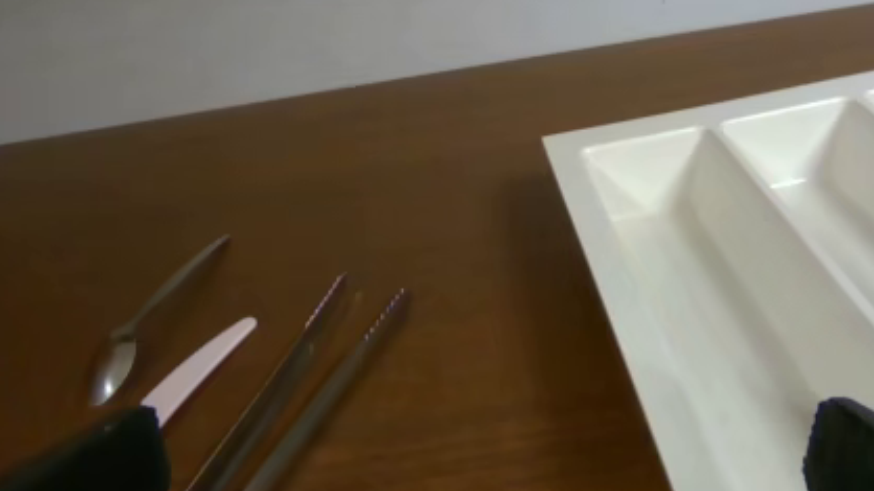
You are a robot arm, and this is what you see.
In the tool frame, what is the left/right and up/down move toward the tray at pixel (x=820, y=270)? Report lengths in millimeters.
It's 138 mm right and 80 mm down in the gripper's frame.
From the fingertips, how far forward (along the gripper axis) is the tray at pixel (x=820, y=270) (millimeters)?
171 mm more.
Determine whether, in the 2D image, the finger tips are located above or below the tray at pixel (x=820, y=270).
The finger tips appear below the tray at pixel (x=820, y=270) in the 2D image.
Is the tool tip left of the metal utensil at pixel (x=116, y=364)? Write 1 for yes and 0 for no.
0
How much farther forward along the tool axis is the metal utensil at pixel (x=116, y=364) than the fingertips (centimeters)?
Approx. 20.9 cm.
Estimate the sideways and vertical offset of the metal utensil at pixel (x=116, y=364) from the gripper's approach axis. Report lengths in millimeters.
It's 198 mm left and 163 mm down.
